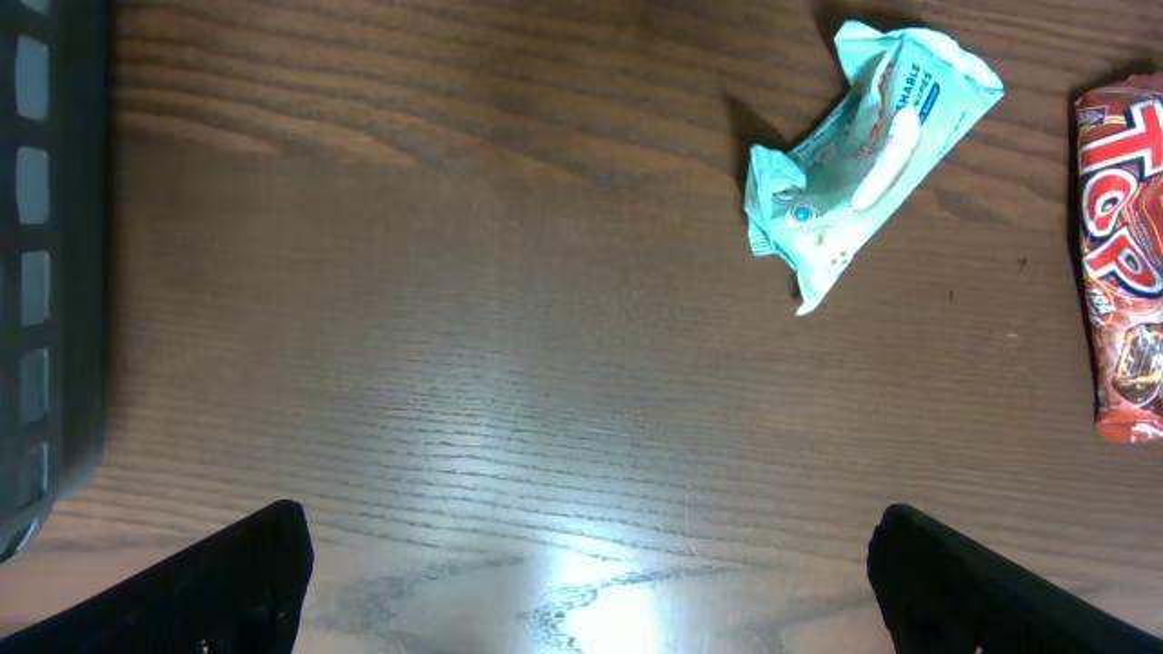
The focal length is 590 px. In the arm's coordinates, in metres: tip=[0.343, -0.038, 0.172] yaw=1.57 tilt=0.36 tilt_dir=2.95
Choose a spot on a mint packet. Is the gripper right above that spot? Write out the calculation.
Mint packet: at (825, 191)
Spot straight below the gripper: (556, 359)
Gap right in the image ≈ 0.108 m
Gap up in the image ≈ 0.076 m
Image right, in the arm's axes = (cos(yaw), sin(yaw)) = (cos(1.57), sin(1.57)) = (0.001, 1.000)
Image up, in the arm's axes = (-sin(yaw), cos(yaw)) = (-1.000, 0.001)
Move = gap right × image right + gap up × image up = 0.108 × (0.001, 1.000) + 0.076 × (-1.000, 0.001) = (-0.076, 0.108) m
Goal = tip + move = (0.343, -0.038) + (-0.076, 0.108) = (0.267, 0.070) m
Length of the move = √((-0.076)² + 0.108²) = 0.132 m
Lined up (within 0.02 m)? 0.132 ≥ 0.02, so no
